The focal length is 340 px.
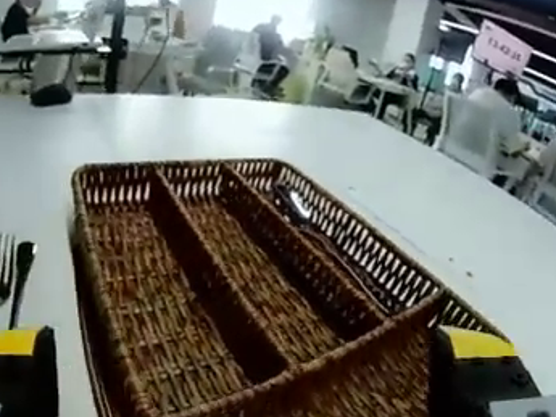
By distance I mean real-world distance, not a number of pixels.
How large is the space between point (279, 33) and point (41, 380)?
4112 millimetres

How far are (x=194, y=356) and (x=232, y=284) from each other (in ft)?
0.188

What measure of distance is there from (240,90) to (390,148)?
111.71 inches

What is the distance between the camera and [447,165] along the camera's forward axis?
0.927 meters

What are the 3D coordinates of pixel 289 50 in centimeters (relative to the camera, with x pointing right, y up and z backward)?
(16.8, 182.6, -368.0)

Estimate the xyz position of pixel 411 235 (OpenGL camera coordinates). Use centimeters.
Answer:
(19.1, -4.0, -46.2)

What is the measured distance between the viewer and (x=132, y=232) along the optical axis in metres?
0.298

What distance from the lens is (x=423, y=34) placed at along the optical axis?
414.0 cm

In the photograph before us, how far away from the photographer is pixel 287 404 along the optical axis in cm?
18.9

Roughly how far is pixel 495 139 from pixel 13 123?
215.7 cm

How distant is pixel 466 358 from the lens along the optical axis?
3.32 inches

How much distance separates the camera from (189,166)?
354mm

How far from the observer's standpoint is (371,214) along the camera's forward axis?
47.9 centimetres

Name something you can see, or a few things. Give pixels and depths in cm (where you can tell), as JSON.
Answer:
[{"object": "tray", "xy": [234, 311], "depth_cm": 22.1}, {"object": "table", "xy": [540, 263]}]

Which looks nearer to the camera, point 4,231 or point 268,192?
point 4,231

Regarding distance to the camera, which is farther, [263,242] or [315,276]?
[263,242]

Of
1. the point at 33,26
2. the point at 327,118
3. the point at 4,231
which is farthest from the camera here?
the point at 33,26

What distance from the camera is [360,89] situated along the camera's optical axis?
331.3 cm
